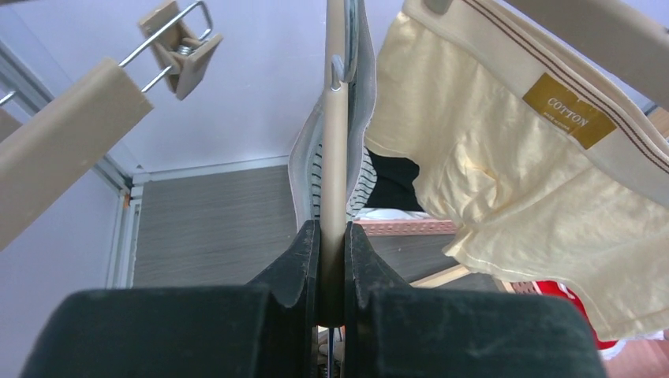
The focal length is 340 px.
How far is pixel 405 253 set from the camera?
2.022 ft

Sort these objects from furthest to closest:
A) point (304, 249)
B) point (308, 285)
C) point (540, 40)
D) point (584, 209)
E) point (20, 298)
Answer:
point (20, 298)
point (584, 209)
point (540, 40)
point (304, 249)
point (308, 285)

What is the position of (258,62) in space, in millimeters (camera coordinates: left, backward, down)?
(116, -521, -197)

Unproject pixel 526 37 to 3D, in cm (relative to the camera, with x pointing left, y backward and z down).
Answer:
(-11.6, -20.3, -9.3)

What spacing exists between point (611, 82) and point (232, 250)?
565 mm

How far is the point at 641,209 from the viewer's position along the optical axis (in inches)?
9.34

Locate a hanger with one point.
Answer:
(334,157)

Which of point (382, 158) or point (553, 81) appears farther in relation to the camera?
point (382, 158)

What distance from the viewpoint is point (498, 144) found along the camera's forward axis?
27.5 cm

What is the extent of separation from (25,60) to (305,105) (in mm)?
396

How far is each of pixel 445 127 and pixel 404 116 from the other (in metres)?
0.04

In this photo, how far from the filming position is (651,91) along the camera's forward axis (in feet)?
0.60

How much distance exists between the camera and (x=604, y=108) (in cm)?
20.7

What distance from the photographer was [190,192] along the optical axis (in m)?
0.67

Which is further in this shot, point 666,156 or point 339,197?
point 666,156

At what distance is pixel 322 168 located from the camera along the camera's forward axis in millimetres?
136

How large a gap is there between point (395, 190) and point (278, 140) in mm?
253

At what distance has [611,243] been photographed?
27.5 centimetres
